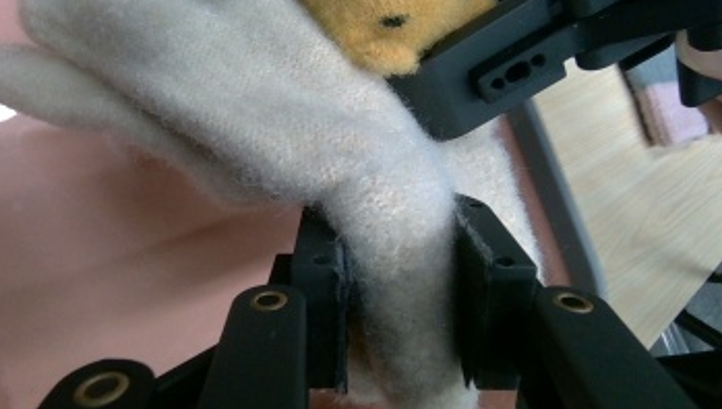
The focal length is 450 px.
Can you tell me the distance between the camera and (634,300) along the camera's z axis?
328 millimetres

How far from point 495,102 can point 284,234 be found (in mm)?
121

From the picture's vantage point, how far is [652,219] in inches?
14.16

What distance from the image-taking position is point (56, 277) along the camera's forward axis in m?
0.157

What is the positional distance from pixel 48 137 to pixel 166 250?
0.195ft

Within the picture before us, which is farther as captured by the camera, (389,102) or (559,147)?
(559,147)

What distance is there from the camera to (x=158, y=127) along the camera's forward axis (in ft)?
0.273

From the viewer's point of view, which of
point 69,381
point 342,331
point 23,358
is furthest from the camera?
point 23,358

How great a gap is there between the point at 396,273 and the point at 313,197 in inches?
0.82

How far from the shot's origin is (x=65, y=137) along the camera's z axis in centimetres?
16.6

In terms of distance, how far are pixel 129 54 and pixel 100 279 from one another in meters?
0.117

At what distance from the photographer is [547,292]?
0.243ft

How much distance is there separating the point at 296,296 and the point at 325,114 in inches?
1.30

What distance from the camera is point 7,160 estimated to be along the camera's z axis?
0.509ft

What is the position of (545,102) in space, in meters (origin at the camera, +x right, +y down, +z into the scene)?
(0.130, -0.072, 0.318)

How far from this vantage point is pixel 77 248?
0.162 meters

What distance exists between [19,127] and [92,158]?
0.99 inches

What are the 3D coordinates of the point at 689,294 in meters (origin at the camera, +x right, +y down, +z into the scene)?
(0.268, 0.073, 0.367)

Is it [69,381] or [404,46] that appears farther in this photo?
[404,46]

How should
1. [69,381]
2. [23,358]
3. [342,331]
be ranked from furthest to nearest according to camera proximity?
[23,358], [342,331], [69,381]

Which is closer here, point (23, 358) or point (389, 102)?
point (389, 102)

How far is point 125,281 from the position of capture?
0.553ft

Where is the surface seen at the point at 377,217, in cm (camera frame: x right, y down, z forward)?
(0.3, 0.2, 8.2)
